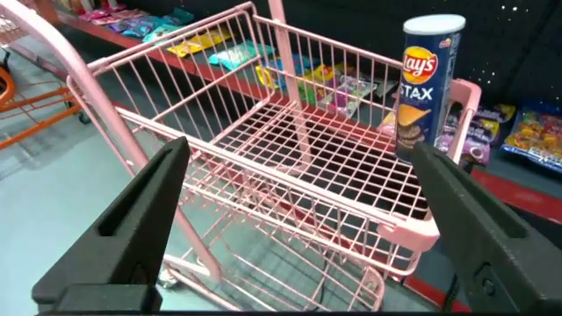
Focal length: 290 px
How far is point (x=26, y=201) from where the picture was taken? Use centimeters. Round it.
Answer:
approx. 131 centimeters
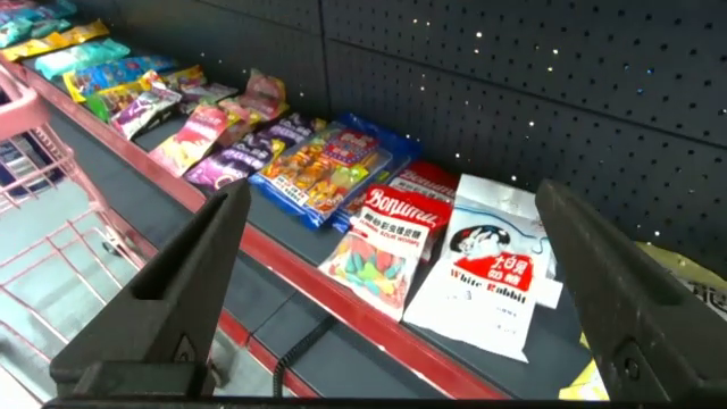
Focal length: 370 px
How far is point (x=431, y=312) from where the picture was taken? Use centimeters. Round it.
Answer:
approx. 43 centimeters
